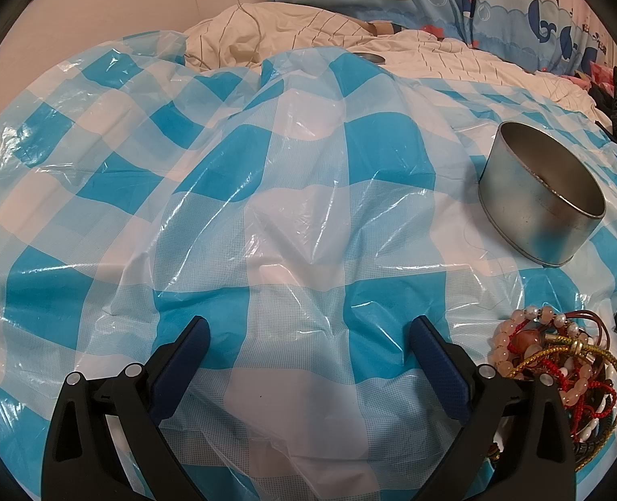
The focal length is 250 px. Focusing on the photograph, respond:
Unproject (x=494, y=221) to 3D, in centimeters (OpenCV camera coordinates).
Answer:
(12.1, -1.9, 12.8)

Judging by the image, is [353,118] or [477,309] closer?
[477,309]

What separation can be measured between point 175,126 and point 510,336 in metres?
0.32

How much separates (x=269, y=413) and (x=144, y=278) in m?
0.09

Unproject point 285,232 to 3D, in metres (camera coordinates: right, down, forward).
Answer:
(-0.011, -0.009, 0.125)

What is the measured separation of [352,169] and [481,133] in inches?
6.51

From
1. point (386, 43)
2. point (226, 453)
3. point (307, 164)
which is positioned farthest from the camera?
point (386, 43)

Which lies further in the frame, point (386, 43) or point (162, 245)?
point (386, 43)

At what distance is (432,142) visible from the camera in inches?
5.61

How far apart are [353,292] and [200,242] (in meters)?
0.08

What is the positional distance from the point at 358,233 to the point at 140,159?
186mm

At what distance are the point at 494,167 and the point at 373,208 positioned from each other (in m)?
0.09

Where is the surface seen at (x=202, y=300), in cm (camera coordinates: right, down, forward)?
(-5.7, 2.7, 12.3)

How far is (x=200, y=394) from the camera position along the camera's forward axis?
0.08 m

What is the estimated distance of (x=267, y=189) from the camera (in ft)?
0.44

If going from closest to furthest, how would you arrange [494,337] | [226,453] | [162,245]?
[226,453]
[494,337]
[162,245]

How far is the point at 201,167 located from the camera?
134 millimetres

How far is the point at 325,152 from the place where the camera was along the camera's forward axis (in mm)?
139

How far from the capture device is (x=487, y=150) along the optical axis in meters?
0.16

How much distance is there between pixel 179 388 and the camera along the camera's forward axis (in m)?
0.07

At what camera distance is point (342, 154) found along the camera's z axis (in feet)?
0.44

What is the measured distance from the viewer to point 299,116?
16.0cm
